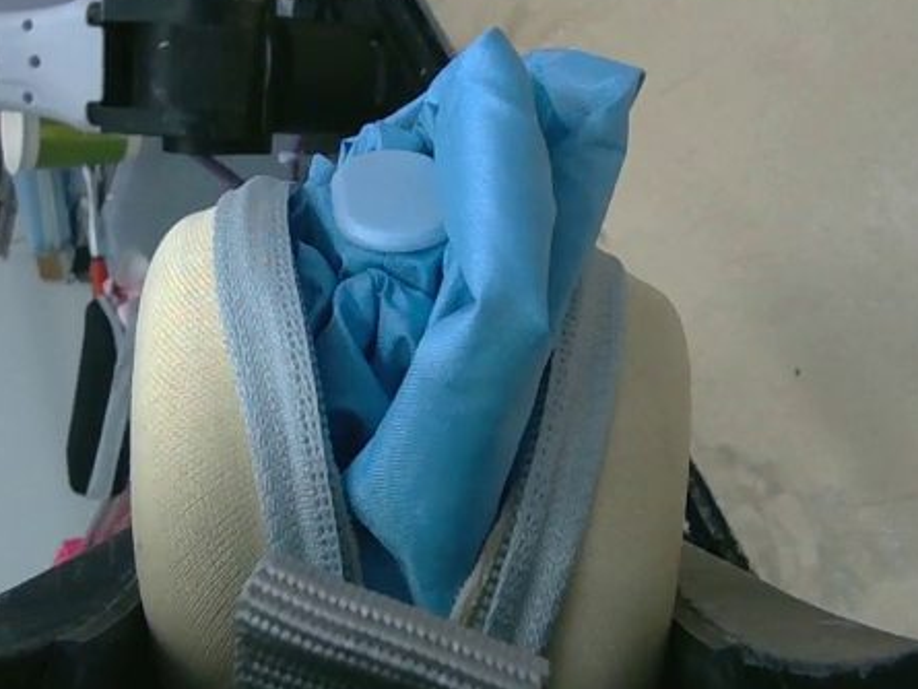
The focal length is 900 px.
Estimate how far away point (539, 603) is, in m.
0.079
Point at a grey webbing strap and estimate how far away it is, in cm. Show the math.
Location: (353, 661)
Opposite edges: (238, 640), (498, 640)
Apparent size = 498 - 238 = 260 px
Actual size ≈ 2.2 cm
Depth = focal length × actual size / apparent size = 900 × 2.2 / 260 = 7.6 cm
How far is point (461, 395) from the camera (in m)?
0.081
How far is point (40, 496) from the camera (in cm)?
249.2
